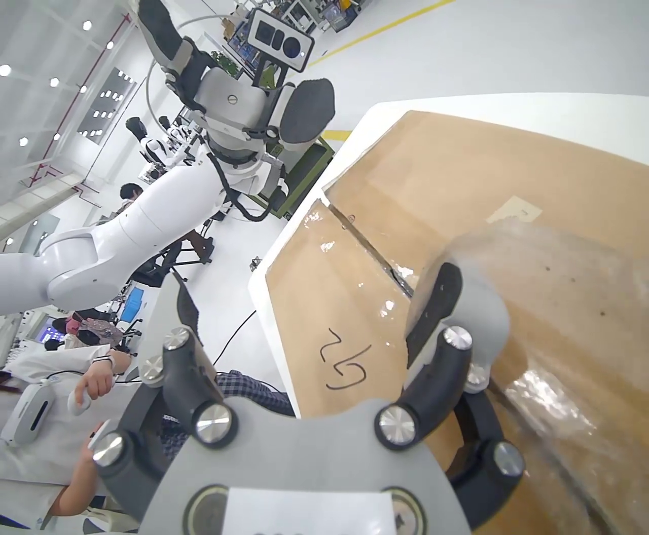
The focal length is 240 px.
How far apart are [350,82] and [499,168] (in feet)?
9.52

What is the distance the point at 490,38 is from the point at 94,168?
265.47 inches

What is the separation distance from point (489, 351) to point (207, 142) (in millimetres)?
299

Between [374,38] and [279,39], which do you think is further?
[374,38]

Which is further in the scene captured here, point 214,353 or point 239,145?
point 214,353

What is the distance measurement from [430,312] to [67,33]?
6727 millimetres

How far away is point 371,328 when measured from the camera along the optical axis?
0.16m

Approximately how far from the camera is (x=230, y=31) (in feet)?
13.83

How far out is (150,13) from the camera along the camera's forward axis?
0.14m

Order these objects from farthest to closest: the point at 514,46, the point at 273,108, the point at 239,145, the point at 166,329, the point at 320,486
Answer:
the point at 514,46 > the point at 239,145 > the point at 273,108 > the point at 166,329 > the point at 320,486

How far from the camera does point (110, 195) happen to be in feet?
16.67

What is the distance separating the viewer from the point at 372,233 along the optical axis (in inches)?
7.46

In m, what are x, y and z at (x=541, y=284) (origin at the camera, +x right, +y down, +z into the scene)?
(0.100, 0.012, 0.100)

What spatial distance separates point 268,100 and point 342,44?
392.4 cm

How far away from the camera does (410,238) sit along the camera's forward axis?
162 mm

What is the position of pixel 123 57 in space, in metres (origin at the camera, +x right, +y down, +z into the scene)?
(-3.907, -4.137, 4.579)

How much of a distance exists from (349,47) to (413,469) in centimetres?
386.1

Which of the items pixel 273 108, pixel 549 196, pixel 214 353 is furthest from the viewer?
pixel 214 353

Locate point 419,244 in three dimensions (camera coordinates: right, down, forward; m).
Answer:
(0.068, -0.009, 0.155)

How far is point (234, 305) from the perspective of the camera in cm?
202.2

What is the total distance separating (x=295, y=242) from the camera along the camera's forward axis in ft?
0.92

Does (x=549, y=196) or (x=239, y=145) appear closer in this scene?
(x=549, y=196)

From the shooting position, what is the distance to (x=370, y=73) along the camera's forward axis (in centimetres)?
219.1
